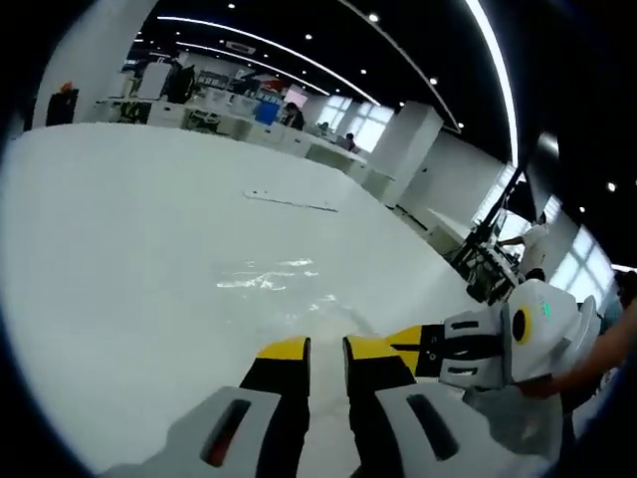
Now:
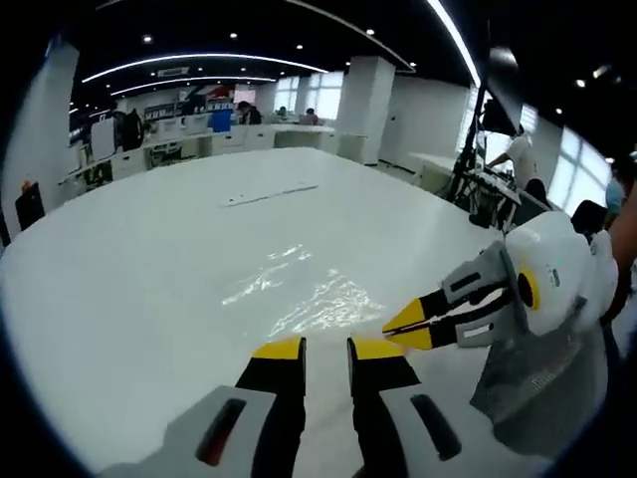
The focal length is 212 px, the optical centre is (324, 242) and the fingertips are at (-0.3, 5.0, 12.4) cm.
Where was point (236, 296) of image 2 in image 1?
[233, 284]
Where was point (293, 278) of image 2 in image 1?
[295, 288]
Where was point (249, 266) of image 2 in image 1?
[255, 261]
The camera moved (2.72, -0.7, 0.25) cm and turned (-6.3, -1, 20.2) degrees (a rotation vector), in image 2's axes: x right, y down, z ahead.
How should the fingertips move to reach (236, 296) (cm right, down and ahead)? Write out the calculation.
Match in image 1: (233, 284)
Lens distortion: too large to triangulate
Depth by eye: about 26.4 cm
Right of the camera: about -12.0 cm
Down from the camera: about 7.3 cm
Offset = (right, down, depth) - fingertips = (-12.0, 7.3, 26.4) - (-0.3, 5.0, 12.4) = (-11.7, 2.3, 14.0) cm
Between the fingers? no
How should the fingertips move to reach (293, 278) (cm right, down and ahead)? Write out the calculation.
Match in image 1: (295, 288)
Lens distortion: small
Corrected for the turn = (295, 288) rotated by (6.3, 1, -20.2) degrees = (312, 271)
Shift in x = 312 - 293 = 19 px
Pixels from centre = 312 - 324 = -12 px
Depth = (focal length * move right - pixels from centre * move ahead) / shift = (212 * 2.72 - (-12) * 0.25) / 19 = (576.64 - (-3)) / 19 = 579.64 / 19 = 30.5 cm
Right of the camera: about -4.7 cm
Down from the camera: about 5.2 cm
Offset = (right, down, depth) - fingertips = (-4.7, 5.2, 30.5) - (-0.3, 5.0, 12.4) = (-4.4, 0.2, 18.1) cm
Between the fingers? no
